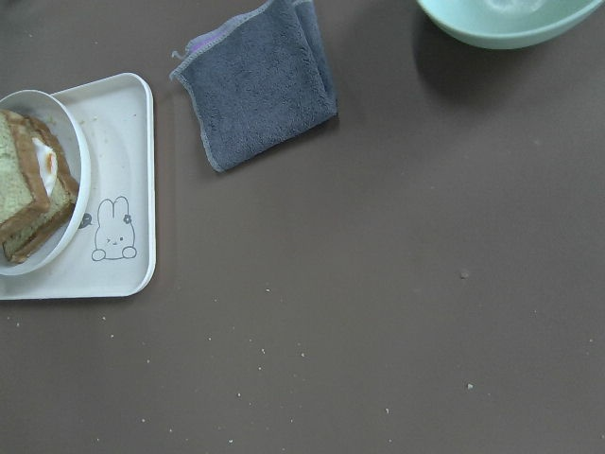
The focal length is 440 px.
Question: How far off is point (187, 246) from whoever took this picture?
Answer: Approximately 0.41 m.

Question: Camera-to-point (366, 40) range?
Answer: 0.35 m or so.

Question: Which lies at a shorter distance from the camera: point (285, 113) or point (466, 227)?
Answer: Should be point (466, 227).

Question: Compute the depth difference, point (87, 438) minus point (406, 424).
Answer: Roughly 0.12 m farther from the camera.

